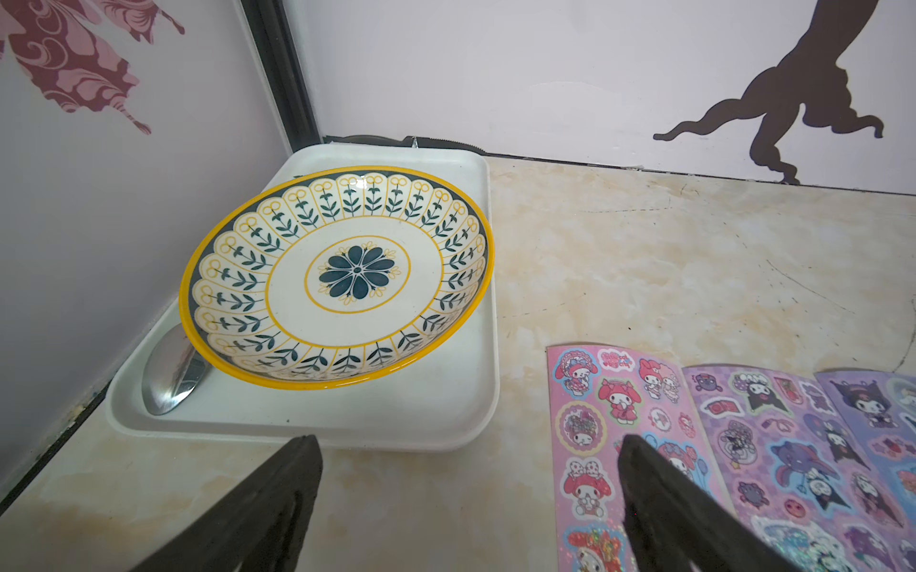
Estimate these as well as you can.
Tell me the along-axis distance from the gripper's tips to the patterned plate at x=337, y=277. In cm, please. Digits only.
14.6
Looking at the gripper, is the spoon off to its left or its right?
left
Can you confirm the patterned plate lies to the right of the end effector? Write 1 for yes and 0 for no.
0
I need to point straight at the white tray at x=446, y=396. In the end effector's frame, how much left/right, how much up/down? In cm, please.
left 0.8, down 5.2
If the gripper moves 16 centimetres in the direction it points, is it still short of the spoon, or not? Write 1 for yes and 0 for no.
0
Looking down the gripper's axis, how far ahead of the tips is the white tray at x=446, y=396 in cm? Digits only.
7.1
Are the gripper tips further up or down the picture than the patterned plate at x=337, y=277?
down
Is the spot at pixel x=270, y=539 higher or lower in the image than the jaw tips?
lower
